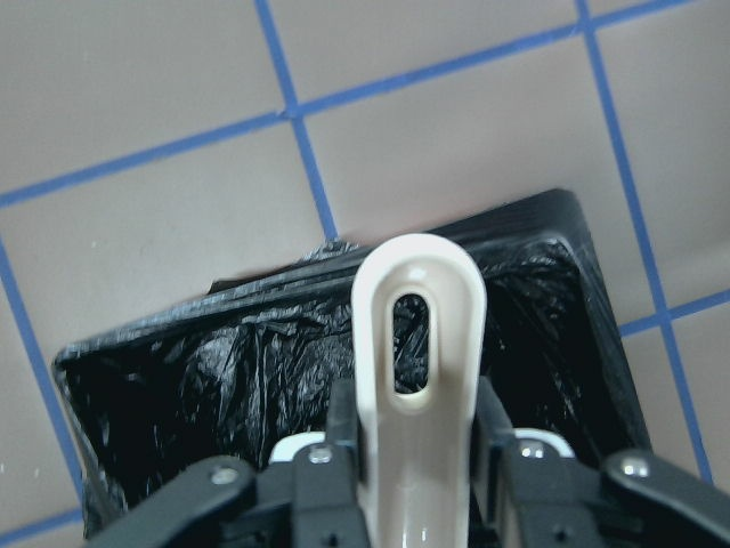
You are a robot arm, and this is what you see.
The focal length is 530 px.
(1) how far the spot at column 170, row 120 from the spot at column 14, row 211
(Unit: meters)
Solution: 0.133 meters
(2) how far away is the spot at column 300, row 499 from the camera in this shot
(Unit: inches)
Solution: 3.4 inches
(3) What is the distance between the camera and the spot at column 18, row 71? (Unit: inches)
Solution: 15.2 inches
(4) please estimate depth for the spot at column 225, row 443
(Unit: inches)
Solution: 15.4 inches
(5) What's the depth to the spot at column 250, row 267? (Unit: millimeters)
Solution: 406 millimeters
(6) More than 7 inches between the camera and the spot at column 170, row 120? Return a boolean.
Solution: true
